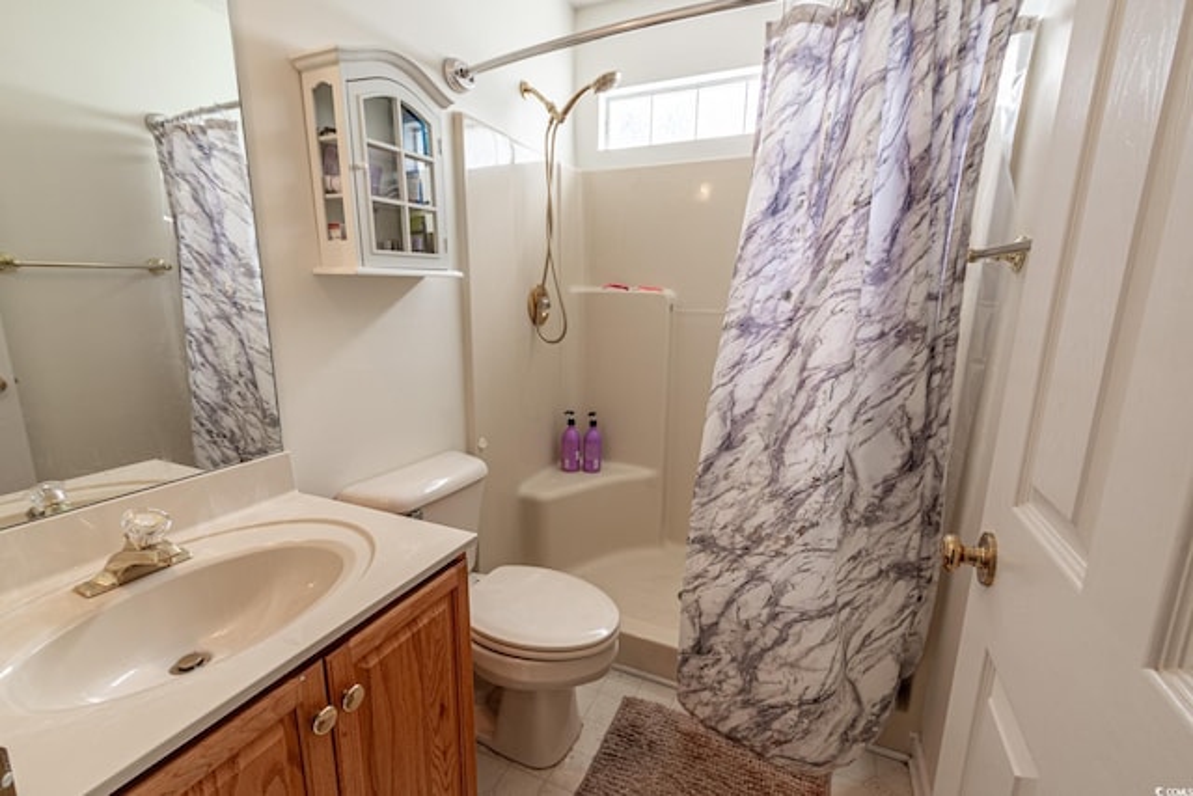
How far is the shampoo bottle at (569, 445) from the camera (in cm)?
241.0
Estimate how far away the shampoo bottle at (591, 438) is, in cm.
242.6
